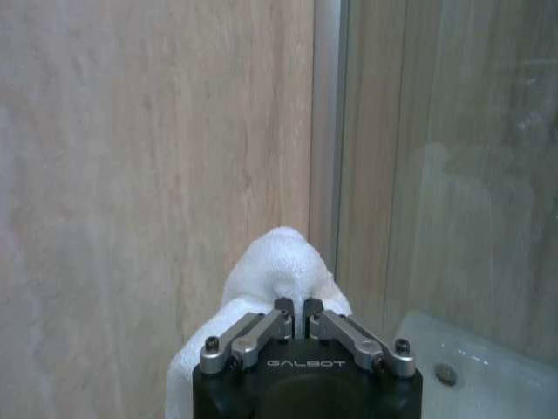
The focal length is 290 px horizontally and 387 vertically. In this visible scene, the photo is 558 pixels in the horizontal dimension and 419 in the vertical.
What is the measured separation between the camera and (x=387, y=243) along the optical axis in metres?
0.432

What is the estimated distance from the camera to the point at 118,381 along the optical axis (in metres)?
0.264

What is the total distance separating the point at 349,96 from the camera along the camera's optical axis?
0.426 meters

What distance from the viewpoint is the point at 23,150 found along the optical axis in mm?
190

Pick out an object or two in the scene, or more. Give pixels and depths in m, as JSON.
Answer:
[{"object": "fluffy cloth", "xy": [277, 271], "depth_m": 0.186}]

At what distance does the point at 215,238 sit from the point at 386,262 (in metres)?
0.265

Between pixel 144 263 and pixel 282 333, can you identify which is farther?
pixel 144 263

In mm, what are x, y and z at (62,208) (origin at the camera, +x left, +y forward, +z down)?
(166, 211, -3)

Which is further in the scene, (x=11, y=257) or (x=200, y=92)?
(x=200, y=92)

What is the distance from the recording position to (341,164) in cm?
44.9

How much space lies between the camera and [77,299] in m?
0.227

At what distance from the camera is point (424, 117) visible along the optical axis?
0.375 meters

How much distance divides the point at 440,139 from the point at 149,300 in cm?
37.4

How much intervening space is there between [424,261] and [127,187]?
379mm

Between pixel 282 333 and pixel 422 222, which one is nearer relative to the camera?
pixel 282 333

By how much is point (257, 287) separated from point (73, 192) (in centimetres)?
15.3

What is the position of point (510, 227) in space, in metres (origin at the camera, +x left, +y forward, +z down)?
(-0.274, 0.339, 0.013)

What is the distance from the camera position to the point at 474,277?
0.370 m
